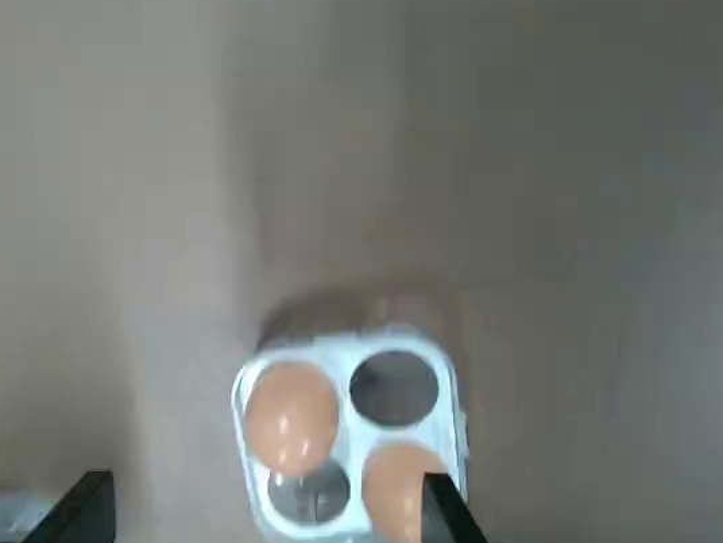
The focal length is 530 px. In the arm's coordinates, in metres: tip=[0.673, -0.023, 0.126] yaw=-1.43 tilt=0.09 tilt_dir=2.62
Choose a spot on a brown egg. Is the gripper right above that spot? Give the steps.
Brown egg: at (292, 411)
Going straight down, the gripper lands at: (293, 392)
Error right in the picture ≈ 0.000 m
Error up in the picture ≈ -0.007 m
Picture right, in the arm's axes = (cos(yaw), sin(yaw)) = (cos(-1.43), sin(-1.43)) = (0.140, -0.990)
Picture up, in the arm's axes = (-sin(yaw), cos(yaw)) = (0.990, 0.140)
Move = error right × picture right + error up × picture up = 0.000 × (0.140, -0.990) + (-0.007) × (0.990, 0.140) = (-0.007, -0.001) m
Target = tip + move = (0.673, -0.023) + (-0.007, -0.001) = (0.666, -0.024) m
Length of the move = √((-0.007)² + (-0.001)²) = 0.007 m
Lined up (within 0.02 m)? 0.007 < 0.02, so yes
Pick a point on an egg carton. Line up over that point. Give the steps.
Egg carton: at (313, 512)
Going straight down, the gripper lands at: (293, 392)
Error right in the picture ≈ 0.008 m
Error up in the picture ≈ -0.070 m
Picture right, in the arm's axes = (cos(yaw), sin(yaw)) = (cos(-1.43), sin(-1.43)) = (0.140, -0.990)
Picture up, in the arm's axes = (-sin(yaw), cos(yaw)) = (0.990, 0.140)
Move = error right × picture right + error up × picture up = 0.008 × (0.140, -0.990) + (-0.070) × (0.990, 0.140) = (-0.068, -0.018) m
Target = tip + move = (0.673, -0.023) + (-0.068, -0.018) = (0.605, -0.041) m
Length of the move = √((-0.068)² + (-0.018)²) = 0.070 m
Lined up to begin with (within 0.02 m)? 0.070 ≥ 0.02, so no
